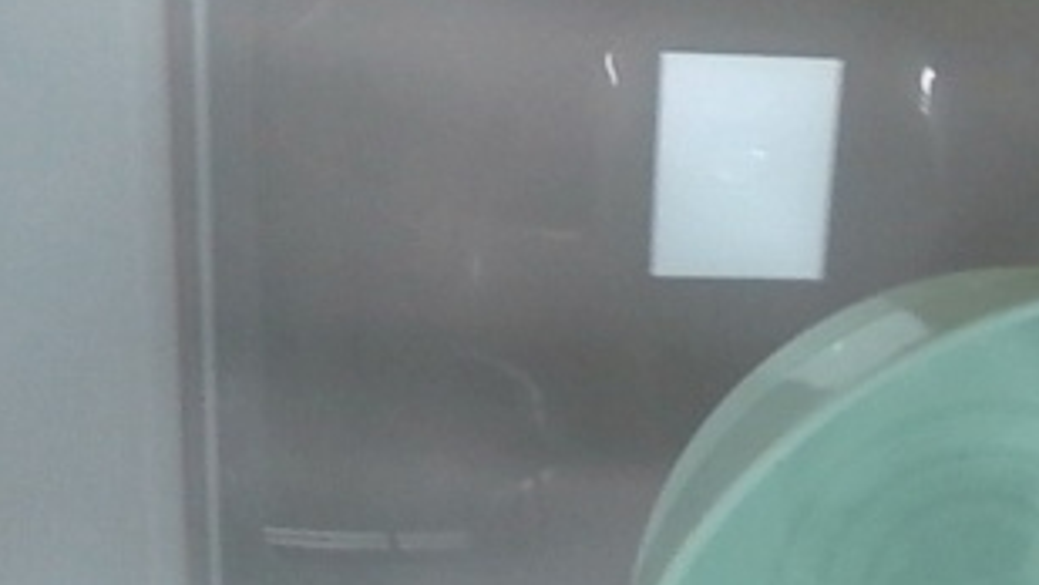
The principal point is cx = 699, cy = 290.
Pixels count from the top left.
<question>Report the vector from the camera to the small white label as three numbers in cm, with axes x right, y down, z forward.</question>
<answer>[0.9, -2.5, 26.1]</answer>
